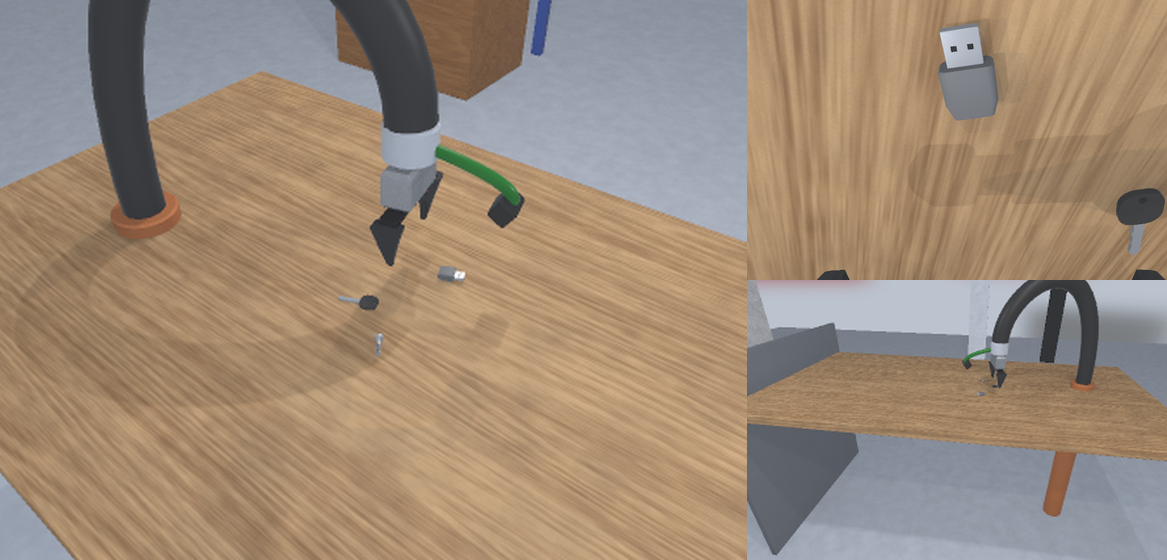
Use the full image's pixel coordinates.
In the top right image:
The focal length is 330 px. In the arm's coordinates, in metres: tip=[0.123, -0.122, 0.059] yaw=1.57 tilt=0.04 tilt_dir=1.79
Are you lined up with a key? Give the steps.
Key: at (1138, 212)
Going straight down, the gripper lands at: (986, 182)
Offset right in the image ≈ 0.073 m
Offset up in the image ≈ -0.020 m
Image right, in the arm's axes = (cos(yaw), sin(yaw)) = (cos(1.57), sin(1.57)) = (0.001, 1.000)
Image up, in the arm's axes = (-sin(yaw), cos(yaw)) = (-1.000, 0.001)
Move = offset right · image right + offset up · image up = 0.073 · (0.001, 1.000) + (-0.020) · (-1.000, 0.001) = (0.020, 0.073) m
Target = tip + move = (0.123, -0.122) + (0.020, 0.073) = (0.143, -0.049) m
Distance to move = √(0.020² + 0.073²) = 0.076 m
Lined up (within 0.02 m)? 0.076 ≥ 0.02, so no
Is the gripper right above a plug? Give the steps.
Plug: at (967, 74)
Going straight down, the gripper lands at: (986, 182)
Offset right in the image ≈ -0.006 m
Offset up in the image ≈ 0.056 m
Image right, in the arm's axes = (cos(yaw), sin(yaw)) = (cos(1.57), sin(1.57)) = (0.001, 1.000)
Image up, in the arm's axes = (-sin(yaw), cos(yaw)) = (-1.000, 0.001)
Move = offset right · image right + offset up · image up = -0.006 · (0.001, 1.000) + 0.056 · (-1.000, 0.001) = (-0.056, -0.006) m
Target = tip + move = (0.123, -0.122) + (-0.056, -0.006) = (0.067, -0.128) m
Distance to move = √((-0.056)² + (-0.006)²) = 0.056 m
Lined up (within 0.02 m)? 0.056 ≥ 0.02, so no
